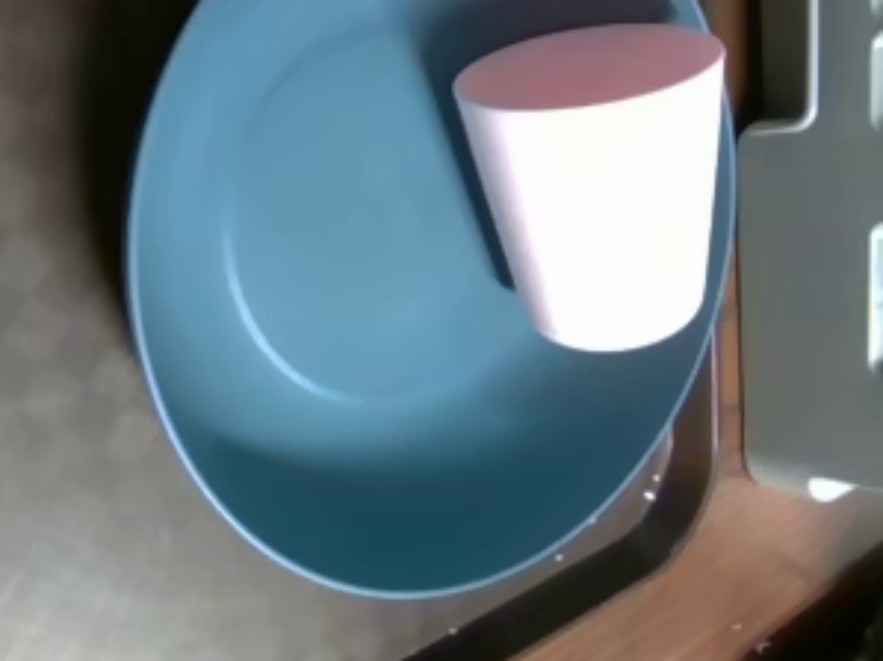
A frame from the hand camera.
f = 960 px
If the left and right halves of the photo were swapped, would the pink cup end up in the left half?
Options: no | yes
yes
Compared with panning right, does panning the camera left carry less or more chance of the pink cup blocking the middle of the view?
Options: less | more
less
